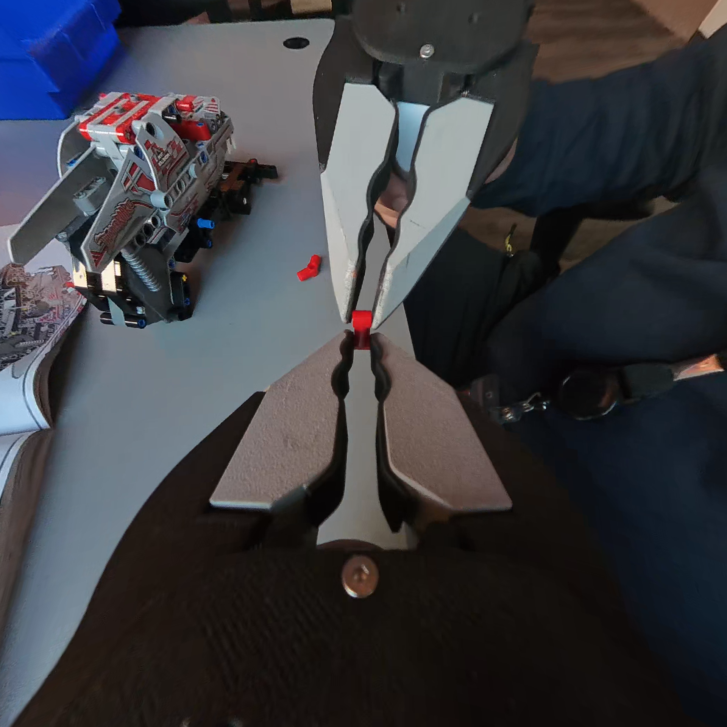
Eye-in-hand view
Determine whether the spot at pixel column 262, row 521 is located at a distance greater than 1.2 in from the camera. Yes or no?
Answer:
yes
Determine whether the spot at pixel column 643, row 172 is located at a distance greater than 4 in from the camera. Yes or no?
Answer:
yes
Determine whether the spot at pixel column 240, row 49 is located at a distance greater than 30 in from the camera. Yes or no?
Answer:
no
